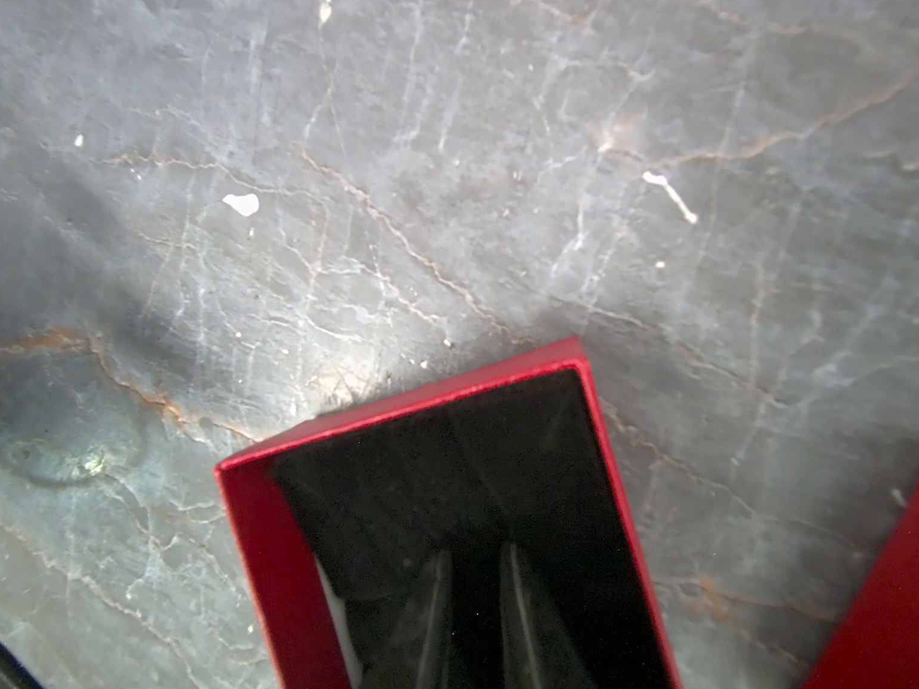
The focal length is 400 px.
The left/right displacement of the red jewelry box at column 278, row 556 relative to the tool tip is 0.053 m to the left.
